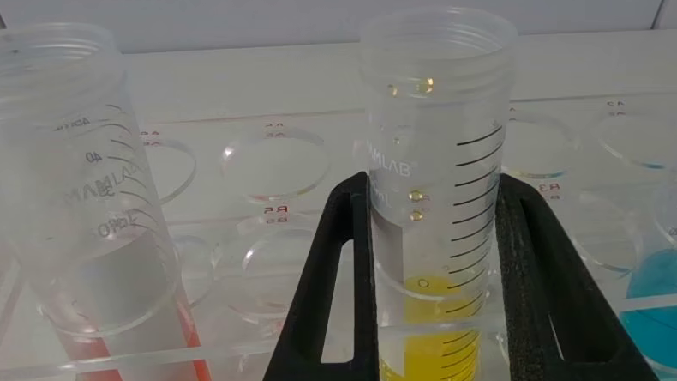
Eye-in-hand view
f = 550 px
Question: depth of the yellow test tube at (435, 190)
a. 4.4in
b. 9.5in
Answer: a

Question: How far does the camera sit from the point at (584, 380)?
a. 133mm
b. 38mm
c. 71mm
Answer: c

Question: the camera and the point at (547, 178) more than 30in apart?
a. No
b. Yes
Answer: a

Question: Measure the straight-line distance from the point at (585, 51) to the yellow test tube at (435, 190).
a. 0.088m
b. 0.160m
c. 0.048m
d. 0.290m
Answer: d

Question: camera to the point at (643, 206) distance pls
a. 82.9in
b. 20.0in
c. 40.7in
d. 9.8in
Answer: d

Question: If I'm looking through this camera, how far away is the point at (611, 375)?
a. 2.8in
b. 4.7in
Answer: a

